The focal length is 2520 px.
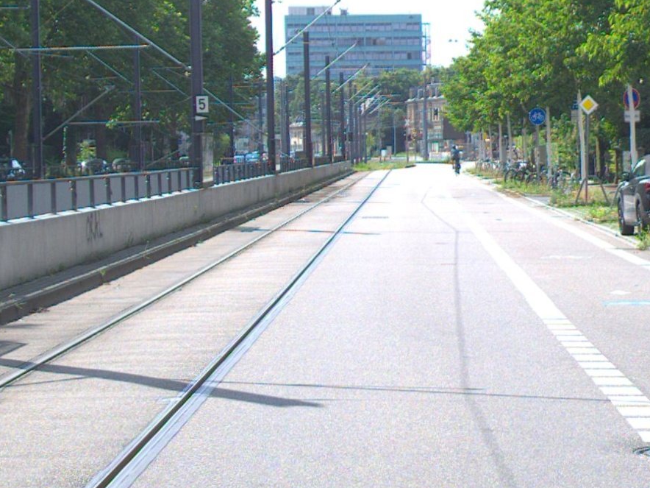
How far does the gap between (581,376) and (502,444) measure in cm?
433

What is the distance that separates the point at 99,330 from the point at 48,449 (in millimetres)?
9366

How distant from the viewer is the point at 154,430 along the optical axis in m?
14.3

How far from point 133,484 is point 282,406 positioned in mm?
3574

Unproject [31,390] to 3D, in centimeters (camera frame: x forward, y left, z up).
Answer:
(1702, 197, -97)

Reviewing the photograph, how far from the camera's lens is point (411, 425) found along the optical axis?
14580mm

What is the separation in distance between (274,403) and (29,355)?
177 inches

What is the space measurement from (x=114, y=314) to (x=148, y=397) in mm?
8491

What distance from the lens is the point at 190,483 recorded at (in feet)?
39.3

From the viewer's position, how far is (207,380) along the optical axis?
17.4m

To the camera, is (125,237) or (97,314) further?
(125,237)

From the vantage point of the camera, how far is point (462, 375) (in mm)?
17929

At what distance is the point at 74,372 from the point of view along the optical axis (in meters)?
18.3

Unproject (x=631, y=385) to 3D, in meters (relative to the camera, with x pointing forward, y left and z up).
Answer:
(17.01, -2.07, -0.95)

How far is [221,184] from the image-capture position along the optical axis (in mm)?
53782

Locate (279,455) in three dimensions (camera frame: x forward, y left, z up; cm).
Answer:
(1305, 24, -108)

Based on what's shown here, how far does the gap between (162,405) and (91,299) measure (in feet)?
39.1

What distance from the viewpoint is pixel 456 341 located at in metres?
20.9

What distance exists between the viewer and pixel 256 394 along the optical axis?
1635cm
